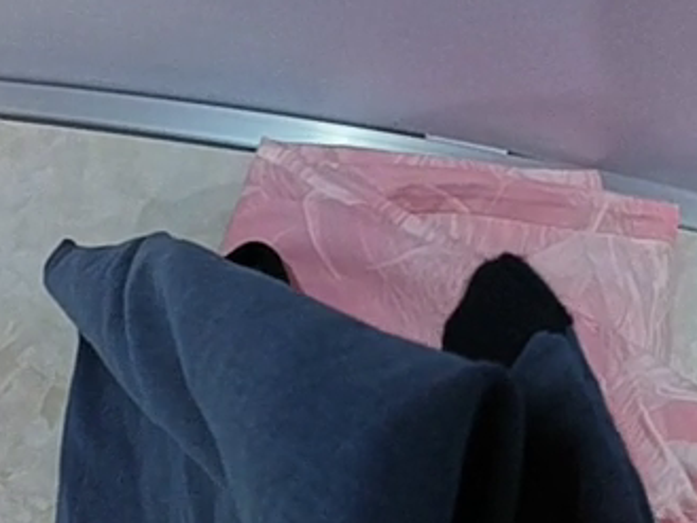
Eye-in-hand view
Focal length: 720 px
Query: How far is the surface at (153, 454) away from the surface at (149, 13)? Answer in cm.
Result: roughly 18.8 cm
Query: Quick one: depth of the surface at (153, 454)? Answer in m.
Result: The depth is 0.273 m.
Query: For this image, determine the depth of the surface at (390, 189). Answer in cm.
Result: That's 33.5 cm.
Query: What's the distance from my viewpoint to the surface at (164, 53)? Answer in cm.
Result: The depth is 33.8 cm.
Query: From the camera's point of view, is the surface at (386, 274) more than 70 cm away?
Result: no
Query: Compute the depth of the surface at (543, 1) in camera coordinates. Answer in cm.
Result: 24.4 cm from the camera.
